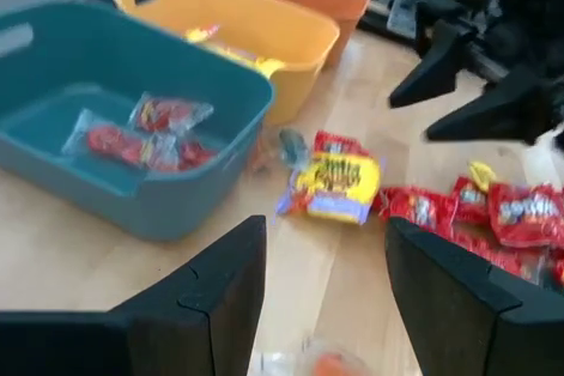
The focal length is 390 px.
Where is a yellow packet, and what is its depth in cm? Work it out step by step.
Position in the image: (333, 189)
Edges: (291, 180), (376, 192)
Apparent size = √((376 − 291)² + (192 − 180)²) = 86 px
Physical size ≈ 7.3 cm
Depth = focal length × physical size ÷ apparent size = 390 × 7.3 ÷ 86 = 33.1 cm
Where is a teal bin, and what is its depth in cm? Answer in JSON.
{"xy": [56, 59], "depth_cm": 32.7}
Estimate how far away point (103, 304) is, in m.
0.23
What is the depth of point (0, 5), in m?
2.07
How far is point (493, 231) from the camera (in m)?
0.32
